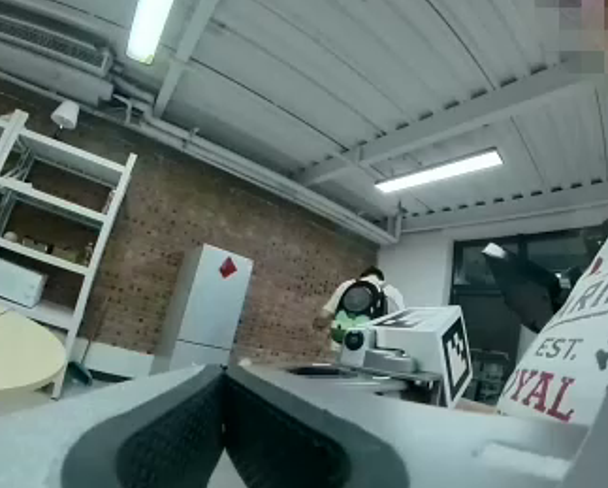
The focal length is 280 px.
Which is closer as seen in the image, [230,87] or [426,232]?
[230,87]

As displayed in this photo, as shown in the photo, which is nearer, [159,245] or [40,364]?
[40,364]

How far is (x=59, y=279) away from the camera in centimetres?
179.6

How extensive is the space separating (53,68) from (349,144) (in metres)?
2.769

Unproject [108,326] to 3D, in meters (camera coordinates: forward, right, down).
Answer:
(2.081, -1.688, 0.782)

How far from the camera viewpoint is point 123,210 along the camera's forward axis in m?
2.240

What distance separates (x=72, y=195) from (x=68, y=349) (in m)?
1.384

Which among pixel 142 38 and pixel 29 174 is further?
pixel 29 174

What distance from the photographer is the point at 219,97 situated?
2.276m

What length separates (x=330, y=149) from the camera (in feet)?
9.112

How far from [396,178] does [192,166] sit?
1966 mm

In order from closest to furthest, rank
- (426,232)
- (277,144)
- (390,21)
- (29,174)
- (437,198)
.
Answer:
(390,21)
(29,174)
(277,144)
(437,198)
(426,232)

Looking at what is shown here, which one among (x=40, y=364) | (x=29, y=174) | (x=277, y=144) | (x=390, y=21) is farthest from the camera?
(x=277, y=144)

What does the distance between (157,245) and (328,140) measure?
6.337ft

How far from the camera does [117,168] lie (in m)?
1.735

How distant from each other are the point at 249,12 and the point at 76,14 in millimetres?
1279

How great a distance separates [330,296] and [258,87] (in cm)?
260.8

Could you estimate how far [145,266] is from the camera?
7.683 feet

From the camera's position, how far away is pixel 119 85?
188.8 cm

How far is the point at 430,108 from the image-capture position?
2.091 metres

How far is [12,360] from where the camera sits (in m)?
0.477

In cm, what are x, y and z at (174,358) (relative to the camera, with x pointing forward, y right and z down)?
(193.7, -94.4, 90.3)

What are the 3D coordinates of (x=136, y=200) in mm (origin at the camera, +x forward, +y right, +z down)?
(2322, -1545, -408)
